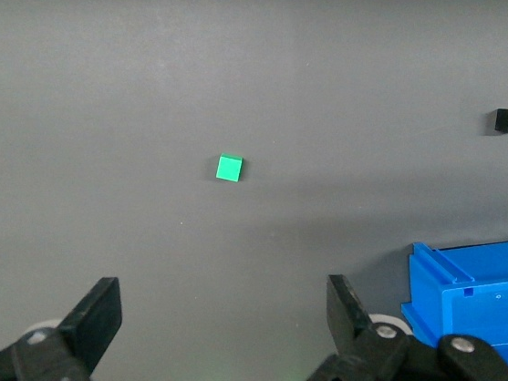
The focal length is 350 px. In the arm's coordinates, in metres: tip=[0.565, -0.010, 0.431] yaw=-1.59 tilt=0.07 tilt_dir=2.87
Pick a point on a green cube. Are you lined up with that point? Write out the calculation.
Green cube: pixel (229, 168)
Going straight down, the gripper lands at: (245, 162)
Offset right in the picture: about -0.028 m
Offset up in the picture: about -0.008 m
Picture right, in the arm's axes = (cos(yaw), sin(yaw)) = (cos(-1.59), sin(-1.59)) = (-0.019, -1.000)
Picture up, in the arm's axes = (-sin(yaw), cos(yaw)) = (1.000, -0.019)
Move = offset right * picture right + offset up * picture up = -0.028 * (-0.019, -1.000) + (-0.008) * (1.000, -0.019) = (-0.007, 0.028) m
Target = tip + move = (0.565, -0.010) + (-0.007, 0.028) = (0.558, 0.018) m
Distance to move = sqrt((-0.007)^2 + 0.028^2) = 0.029 m
Lined up (within 0.02 m)? 0.029 >= 0.02, so no
